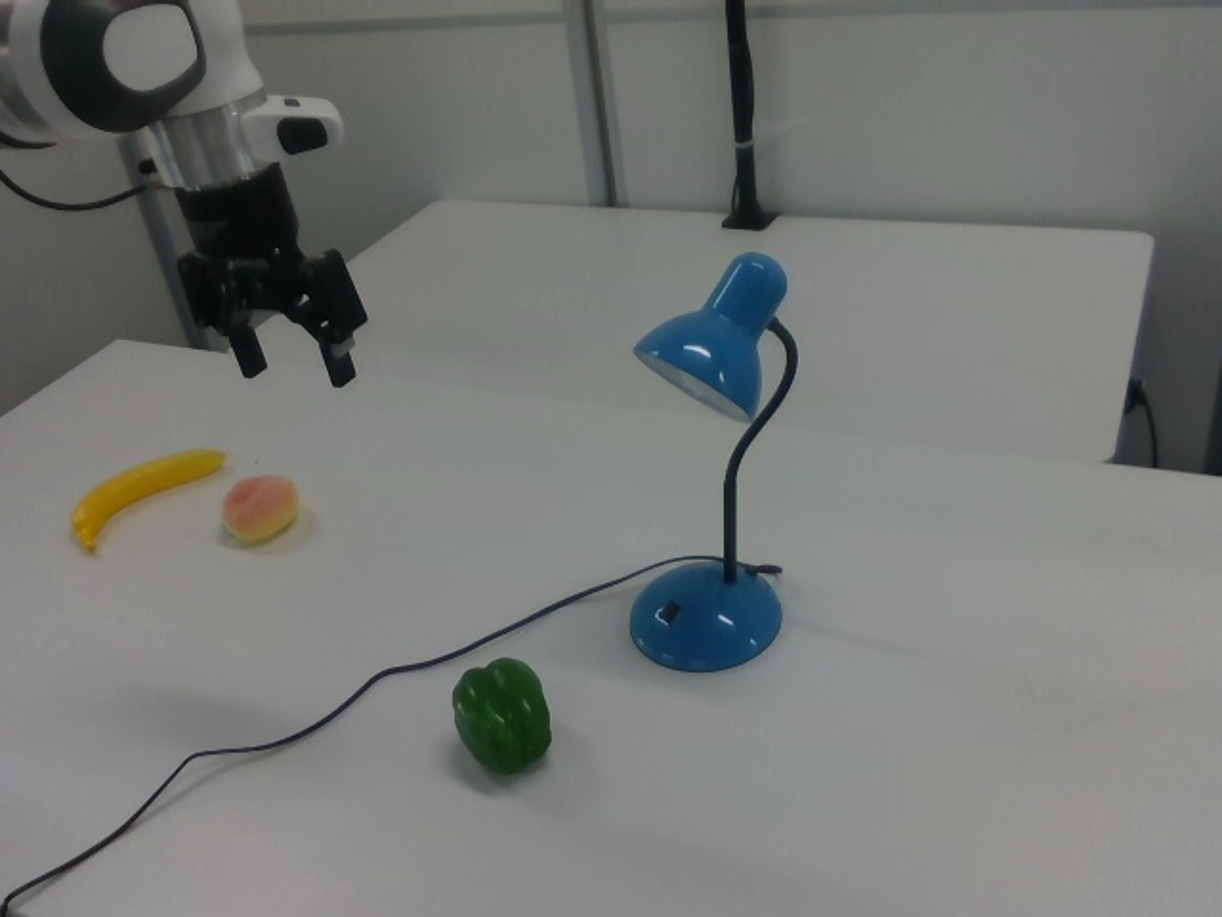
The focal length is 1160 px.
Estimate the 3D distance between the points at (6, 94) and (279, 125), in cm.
17.0
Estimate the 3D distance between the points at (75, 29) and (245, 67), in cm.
13.9
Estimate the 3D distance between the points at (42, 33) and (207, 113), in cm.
12.5
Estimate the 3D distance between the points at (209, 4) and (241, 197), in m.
0.12
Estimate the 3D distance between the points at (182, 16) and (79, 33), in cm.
7.2
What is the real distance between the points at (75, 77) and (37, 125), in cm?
5.1
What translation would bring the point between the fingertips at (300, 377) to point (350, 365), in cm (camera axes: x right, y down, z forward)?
4.6, -0.7, -3.0
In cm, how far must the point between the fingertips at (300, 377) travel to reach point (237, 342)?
5.5
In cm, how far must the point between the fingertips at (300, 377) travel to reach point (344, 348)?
6.1
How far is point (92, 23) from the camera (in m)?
0.66
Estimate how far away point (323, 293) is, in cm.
82.7
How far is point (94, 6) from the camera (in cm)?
65.9
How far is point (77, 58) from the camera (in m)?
0.66
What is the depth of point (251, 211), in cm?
80.4
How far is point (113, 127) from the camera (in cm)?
69.0
